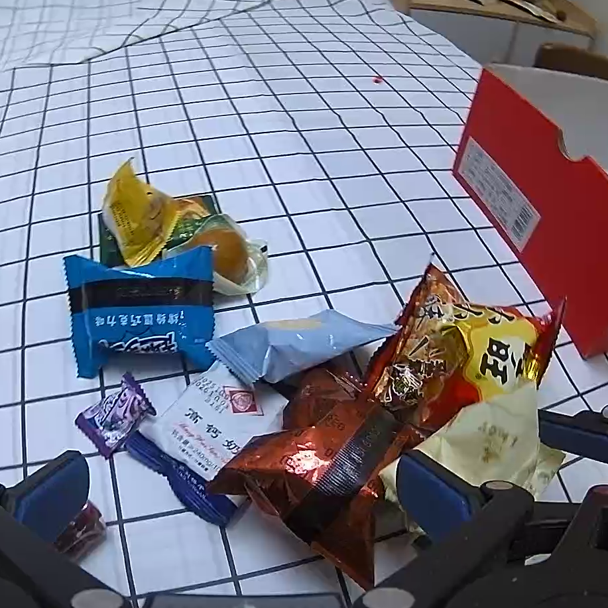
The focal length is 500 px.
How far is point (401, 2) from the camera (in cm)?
66.5
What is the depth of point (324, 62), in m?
0.523
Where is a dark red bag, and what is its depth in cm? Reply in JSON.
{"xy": [315, 466], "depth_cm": 18.1}
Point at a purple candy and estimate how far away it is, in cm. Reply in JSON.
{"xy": [115, 414], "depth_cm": 24.4}
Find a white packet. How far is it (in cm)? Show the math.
Position in the image: (223, 426)
Endpoints: (172, 458), (254, 390)
Apparent size = √((254 − 172)² + (458 − 390)²) = 107 px
Actual size ≈ 5.1 cm
Depth = focal length × actual size ÷ apparent size = 500 × 5.1 ÷ 107 = 23.8 cm
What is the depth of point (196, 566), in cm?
21.0
